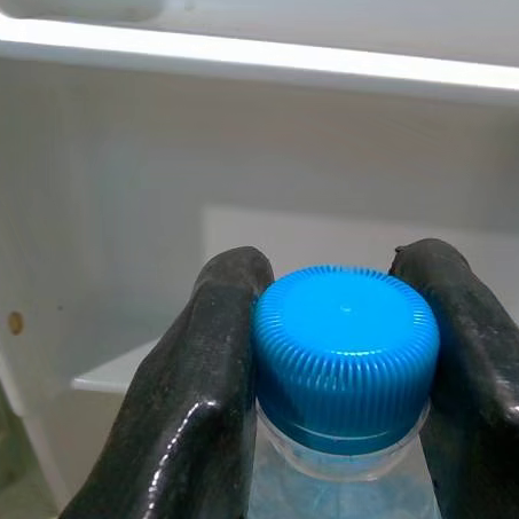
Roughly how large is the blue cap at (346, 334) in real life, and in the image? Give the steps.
Actual size ≈ 3.0 cm
Opposite edges: (346, 267), (346, 454)
Size in pixels = 454 - 267 = 187 px
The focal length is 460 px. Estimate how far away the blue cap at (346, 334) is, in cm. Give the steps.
Depth = focal length * actual size / size in pixels = 460 * 3.0 / 187 = 7.4 cm
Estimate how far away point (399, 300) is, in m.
0.075
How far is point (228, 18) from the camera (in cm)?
23.0
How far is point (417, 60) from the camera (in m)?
0.169
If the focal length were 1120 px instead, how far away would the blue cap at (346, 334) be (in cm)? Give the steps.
Depth = focal length * actual size / size in pixels = 1120 * 3.0 / 187 = 18.0 cm
